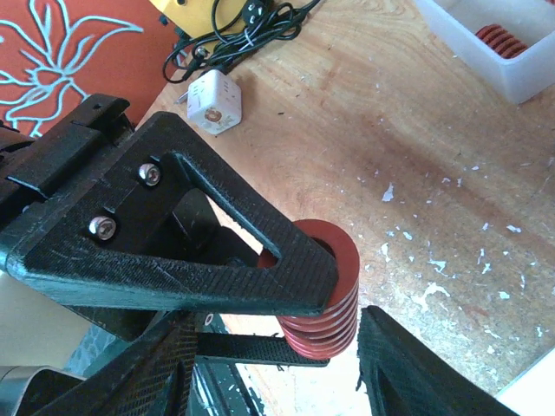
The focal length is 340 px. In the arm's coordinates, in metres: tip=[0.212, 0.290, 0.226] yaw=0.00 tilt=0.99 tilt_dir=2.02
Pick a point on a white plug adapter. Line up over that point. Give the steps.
White plug adapter: at (211, 102)
Spot straight below the gripper: (277, 322)
Error right in the picture ≈ -0.208 m
Error up in the picture ≈ 0.278 m
Picture right, in the arm's axes = (cos(yaw), sin(yaw)) = (cos(0.00), sin(0.00)) = (1.000, 0.000)
Picture up, in the arm's axes = (-sin(yaw), cos(yaw)) = (0.000, 1.000)
Move = error right × picture right + error up × picture up = -0.208 × (1.000, 0.000) + 0.278 × (0.000, 1.000) = (-0.208, 0.278) m
Target = tip + move = (0.212, 0.290) + (-0.208, 0.278) = (0.004, 0.568) m
Length of the move = √((-0.208)² + 0.278²) = 0.347 m
Lined up already (within 0.02 m)? 0.347 ≥ 0.02, so no
